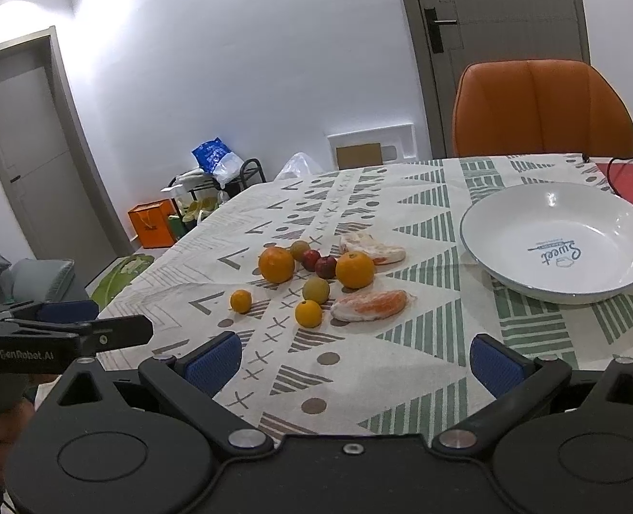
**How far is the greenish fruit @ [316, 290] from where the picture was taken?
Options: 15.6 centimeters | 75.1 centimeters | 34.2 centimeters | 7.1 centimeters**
34.2 centimeters

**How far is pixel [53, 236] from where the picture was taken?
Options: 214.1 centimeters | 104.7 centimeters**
214.1 centimeters

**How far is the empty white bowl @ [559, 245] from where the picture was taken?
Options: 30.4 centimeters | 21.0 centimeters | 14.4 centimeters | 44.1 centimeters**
30.4 centimeters

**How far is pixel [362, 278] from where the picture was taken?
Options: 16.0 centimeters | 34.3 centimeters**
34.3 centimeters

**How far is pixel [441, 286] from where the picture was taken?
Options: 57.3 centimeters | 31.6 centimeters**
31.6 centimeters

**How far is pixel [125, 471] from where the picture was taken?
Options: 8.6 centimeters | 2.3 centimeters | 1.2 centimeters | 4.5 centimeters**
4.5 centimeters

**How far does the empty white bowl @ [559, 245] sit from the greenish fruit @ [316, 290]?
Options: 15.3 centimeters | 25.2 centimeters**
25.2 centimeters

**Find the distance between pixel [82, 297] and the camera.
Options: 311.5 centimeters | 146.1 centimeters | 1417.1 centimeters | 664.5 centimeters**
146.1 centimeters

